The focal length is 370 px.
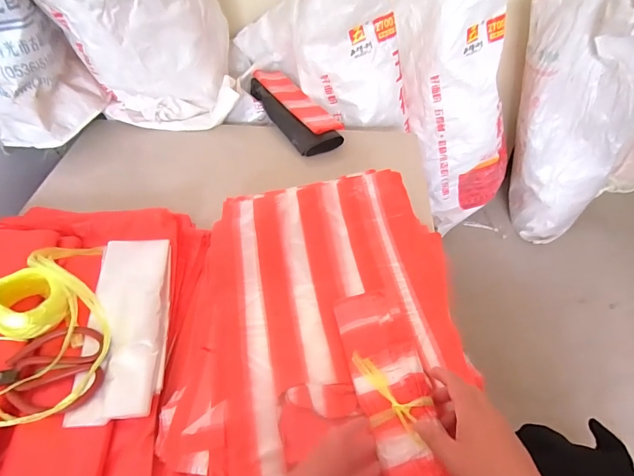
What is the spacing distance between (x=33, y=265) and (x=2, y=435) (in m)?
0.200

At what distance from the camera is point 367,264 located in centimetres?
57.2

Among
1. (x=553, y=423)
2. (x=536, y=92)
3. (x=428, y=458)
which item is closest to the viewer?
(x=428, y=458)

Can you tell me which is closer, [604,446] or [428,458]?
[428,458]

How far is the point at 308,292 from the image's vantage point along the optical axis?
54.8 cm

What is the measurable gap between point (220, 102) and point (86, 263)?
0.445 metres

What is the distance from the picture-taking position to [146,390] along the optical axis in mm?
459

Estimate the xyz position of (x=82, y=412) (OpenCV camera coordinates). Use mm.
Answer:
(-282, 210, 439)

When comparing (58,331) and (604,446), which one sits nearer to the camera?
(604,446)

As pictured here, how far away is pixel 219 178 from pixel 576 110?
0.909m

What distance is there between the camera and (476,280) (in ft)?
3.601

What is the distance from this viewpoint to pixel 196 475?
0.415 metres

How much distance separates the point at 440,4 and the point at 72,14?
2.377 ft

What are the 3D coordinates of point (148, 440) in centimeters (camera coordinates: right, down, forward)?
(-20.2, 24.3, 43.9)

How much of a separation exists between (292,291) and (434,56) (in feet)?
2.236

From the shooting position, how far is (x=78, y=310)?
48.1cm

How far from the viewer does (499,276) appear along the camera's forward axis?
1104mm

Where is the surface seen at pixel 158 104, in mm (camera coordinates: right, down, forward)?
(-351, -296, 812)

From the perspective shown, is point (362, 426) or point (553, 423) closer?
point (362, 426)

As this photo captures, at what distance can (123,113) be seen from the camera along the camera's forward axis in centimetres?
81.9

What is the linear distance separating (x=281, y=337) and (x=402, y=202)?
0.996 feet

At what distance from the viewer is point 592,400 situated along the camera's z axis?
0.809 m

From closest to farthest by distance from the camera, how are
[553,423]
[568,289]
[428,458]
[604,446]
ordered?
[428,458], [604,446], [553,423], [568,289]
